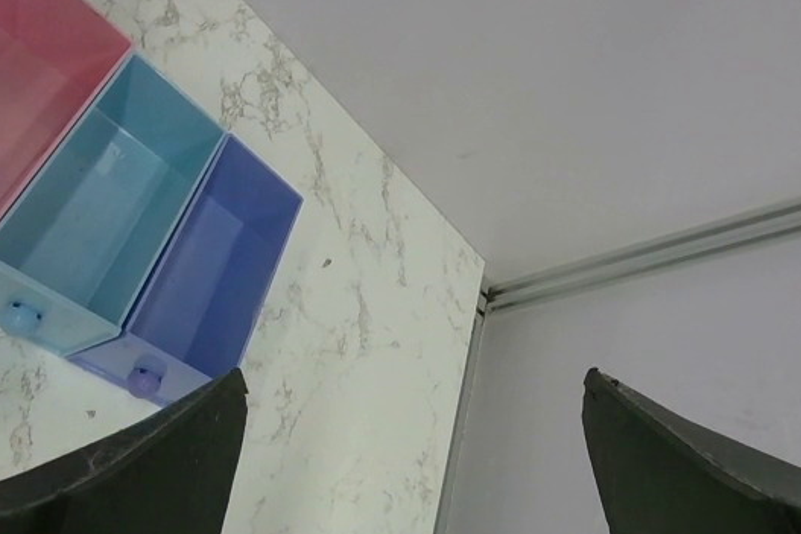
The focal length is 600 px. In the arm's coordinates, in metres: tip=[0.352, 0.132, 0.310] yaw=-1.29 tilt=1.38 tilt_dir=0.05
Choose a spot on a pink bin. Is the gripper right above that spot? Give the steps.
Pink bin: at (25, 54)
Where the gripper would land: (12, 481)
Gap right in the picture ~ -0.058 m (measured parallel to the ground, though from here the point appears right of the landing spot)
Gap up in the picture ~ 0.261 m
Picture right, in the arm's axes = (cos(yaw), sin(yaw)) = (cos(-1.29), sin(-1.29)) = (0.277, -0.961)
Picture up, in the arm's axes = (-sin(yaw), cos(yaw)) = (0.961, 0.277)
Move = gap right * picture right + gap up * picture up = -0.058 * (0.277, -0.961) + 0.261 * (0.961, 0.277) = (0.235, 0.128) m
New position = tip + move = (0.352, 0.132) + (0.235, 0.128) = (0.587, 0.260) m
Length of the move = sqrt(0.235**2 + 0.128**2) = 0.268 m
Lined up (within 0.02 m)? 0.268 >= 0.02, so no
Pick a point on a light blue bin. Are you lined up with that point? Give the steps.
Light blue bin: at (60, 274)
Where the gripper would land: (12, 481)
Gap right in the picture ~ -0.004 m
Gap up in the picture ~ 0.124 m
Picture right, in the arm's axes = (cos(yaw), sin(yaw)) = (cos(-1.29), sin(-1.29)) = (0.277, -0.961)
Picture up, in the arm's axes = (-sin(yaw), cos(yaw)) = (0.961, 0.277)
Move = gap right * picture right + gap up * picture up = -0.004 * (0.277, -0.961) + 0.124 * (0.961, 0.277) = (0.118, 0.038) m
New position = tip + move = (0.352, 0.132) + (0.118, 0.038) = (0.470, 0.170) m
Length of the move = sqrt(0.118**2 + 0.038**2) = 0.124 m
Lined up (within 0.02 m)? 0.124 >= 0.02, so no
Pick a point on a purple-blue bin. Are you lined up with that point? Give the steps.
Purple-blue bin: at (190, 323)
Where the gripper would land: (12, 481)
Gap right in the picture ~ 0.087 m
Gap up in the picture ~ 0.118 m
Picture right, in the arm's axes = (cos(yaw), sin(yaw)) = (cos(-1.29), sin(-1.29)) = (0.277, -0.961)
Picture up, in the arm's axes = (-sin(yaw), cos(yaw)) = (0.961, 0.277)
Move = gap right * picture right + gap up * picture up = 0.087 * (0.277, -0.961) + 0.118 * (0.961, 0.277) = (0.137, -0.051) m
New position = tip + move = (0.352, 0.132) + (0.137, -0.051) = (0.489, 0.081) m
Length of the move = sqrt(0.137**2 + (-0.051)**2) = 0.146 m
Lined up (within 0.02 m)? 0.146 >= 0.02, so no
